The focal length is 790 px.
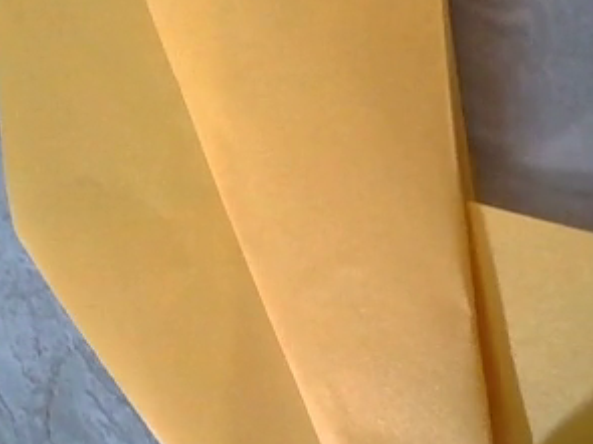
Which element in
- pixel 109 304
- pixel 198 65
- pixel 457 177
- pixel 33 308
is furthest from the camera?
pixel 33 308

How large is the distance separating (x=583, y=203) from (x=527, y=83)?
0.55 inches

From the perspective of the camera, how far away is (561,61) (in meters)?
0.077

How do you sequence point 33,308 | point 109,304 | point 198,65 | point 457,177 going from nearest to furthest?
point 457,177
point 198,65
point 109,304
point 33,308

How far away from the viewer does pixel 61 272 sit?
0.138m

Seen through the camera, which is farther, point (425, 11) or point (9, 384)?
point (9, 384)

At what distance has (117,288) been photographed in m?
0.128

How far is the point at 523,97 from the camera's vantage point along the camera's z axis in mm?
80

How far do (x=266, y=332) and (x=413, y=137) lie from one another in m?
0.036

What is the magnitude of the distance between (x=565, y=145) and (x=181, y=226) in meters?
0.060

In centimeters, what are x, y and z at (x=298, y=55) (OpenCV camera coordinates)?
(0.1, -2.0, 9.5)

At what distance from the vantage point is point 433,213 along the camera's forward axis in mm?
86

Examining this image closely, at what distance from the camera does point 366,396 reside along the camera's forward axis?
92mm

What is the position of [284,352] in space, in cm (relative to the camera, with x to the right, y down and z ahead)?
(-0.1, 1.7, 10.4)

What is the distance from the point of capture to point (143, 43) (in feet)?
0.397

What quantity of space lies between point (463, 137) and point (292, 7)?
0.026 meters

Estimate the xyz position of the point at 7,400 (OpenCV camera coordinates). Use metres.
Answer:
(-0.057, 0.036, 0.162)

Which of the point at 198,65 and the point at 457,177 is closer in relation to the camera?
the point at 457,177

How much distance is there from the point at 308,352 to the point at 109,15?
0.203 feet

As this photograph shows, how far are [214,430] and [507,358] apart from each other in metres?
0.051

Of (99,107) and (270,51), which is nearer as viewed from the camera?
(270,51)

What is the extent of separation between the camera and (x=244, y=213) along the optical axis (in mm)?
106

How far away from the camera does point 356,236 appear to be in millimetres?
93
